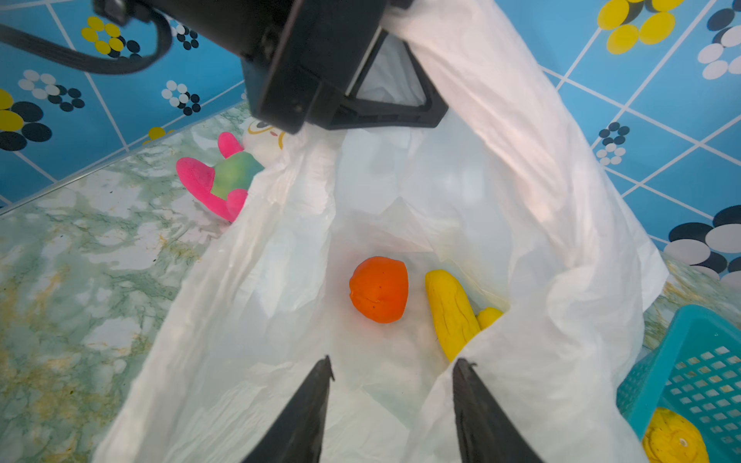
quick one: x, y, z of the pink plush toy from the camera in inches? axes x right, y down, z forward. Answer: (-9.0, -2.0, 13.6)
